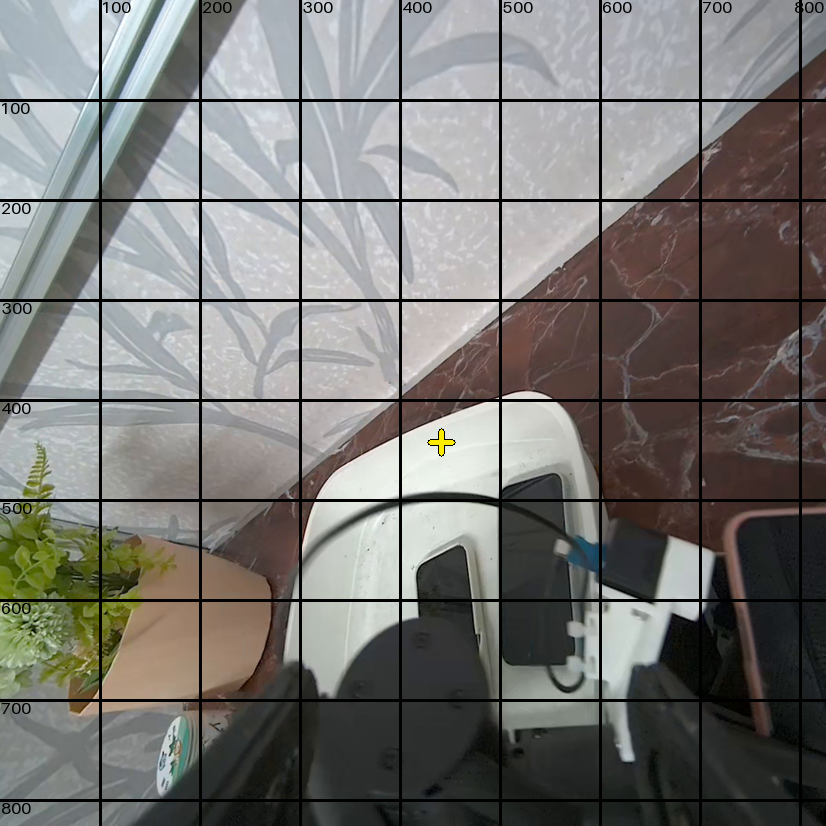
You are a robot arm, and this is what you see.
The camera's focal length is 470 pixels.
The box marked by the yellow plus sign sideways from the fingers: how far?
It comes to 1.3 inches to the left.
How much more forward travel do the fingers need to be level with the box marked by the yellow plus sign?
That'd be 13.4 inches.
